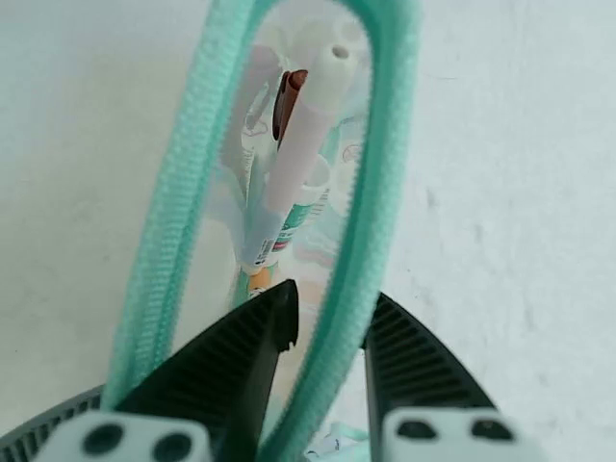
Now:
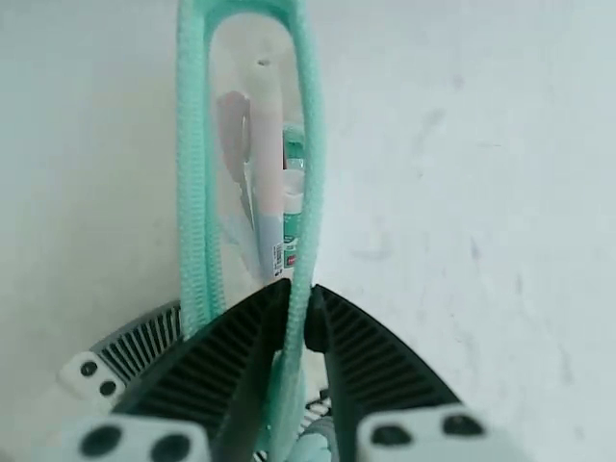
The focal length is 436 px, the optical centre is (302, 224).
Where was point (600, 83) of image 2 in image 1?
out of view
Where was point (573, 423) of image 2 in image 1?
[542, 367]
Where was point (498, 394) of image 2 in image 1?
[463, 343]
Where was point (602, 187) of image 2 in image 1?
[581, 108]
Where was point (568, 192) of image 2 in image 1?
[542, 116]
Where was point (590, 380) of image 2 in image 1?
[561, 323]
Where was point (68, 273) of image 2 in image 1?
out of view
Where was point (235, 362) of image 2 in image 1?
on the gripper
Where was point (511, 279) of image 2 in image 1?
[477, 221]
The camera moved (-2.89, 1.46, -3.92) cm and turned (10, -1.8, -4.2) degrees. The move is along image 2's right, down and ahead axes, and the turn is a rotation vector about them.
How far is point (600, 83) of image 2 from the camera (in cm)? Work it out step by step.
Same point in image 1: out of view, so can't triangulate
Estimated depth ≈ 29.6 cm
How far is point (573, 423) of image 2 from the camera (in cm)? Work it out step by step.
Same point in image 1: (542, 367)
Lens distortion: small
With the camera's turn undone = (542, 367) rotated by (-10, 1.8, 4.2) degrees = (566, 481)
Parallax in y = 481 - 423 = 58 px
Pixels from centre = 481 - 224 = 257 px
Depth = (focal length * move down - pixels from centre * move ahead) / parallax = (436 * 1.46 - 257 * (-3.92)) / 58 = (636.56 - (-1007.44)) / 58 = 1644 / 58 = 28.3 cm
